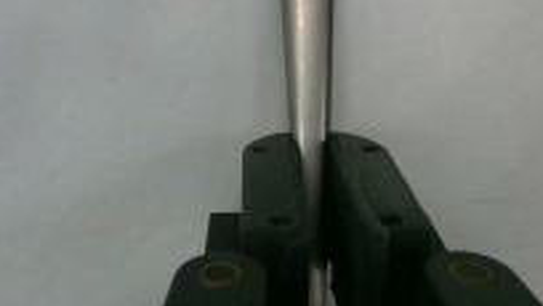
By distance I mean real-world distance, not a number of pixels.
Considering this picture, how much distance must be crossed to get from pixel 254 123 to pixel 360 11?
0.029 metres

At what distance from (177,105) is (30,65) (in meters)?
0.029

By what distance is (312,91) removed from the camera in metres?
0.102

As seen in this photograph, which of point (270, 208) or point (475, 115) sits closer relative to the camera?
point (270, 208)

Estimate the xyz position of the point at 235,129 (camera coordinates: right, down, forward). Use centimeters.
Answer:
(-0.7, -0.5, 11.1)

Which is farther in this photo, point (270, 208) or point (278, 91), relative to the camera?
point (278, 91)

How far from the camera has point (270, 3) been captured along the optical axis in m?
0.107

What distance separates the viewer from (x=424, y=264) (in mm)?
71

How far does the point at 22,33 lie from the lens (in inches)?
4.34

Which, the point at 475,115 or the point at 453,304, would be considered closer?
the point at 453,304

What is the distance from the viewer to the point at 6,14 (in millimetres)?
110

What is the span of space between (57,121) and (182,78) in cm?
2.6

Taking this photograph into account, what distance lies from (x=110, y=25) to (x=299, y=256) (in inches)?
2.52

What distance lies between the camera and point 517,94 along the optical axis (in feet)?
0.364

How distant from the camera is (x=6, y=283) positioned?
4.39 inches

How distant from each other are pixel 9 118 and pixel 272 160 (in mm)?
56

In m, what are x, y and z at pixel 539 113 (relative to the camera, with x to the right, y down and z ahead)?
(0.051, -0.008, 0.111)

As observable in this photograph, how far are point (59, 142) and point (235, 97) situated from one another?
3.5cm

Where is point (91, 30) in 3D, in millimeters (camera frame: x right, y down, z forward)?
(-35, -24, 110)

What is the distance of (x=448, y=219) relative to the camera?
0.366ft

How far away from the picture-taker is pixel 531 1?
0.111 m
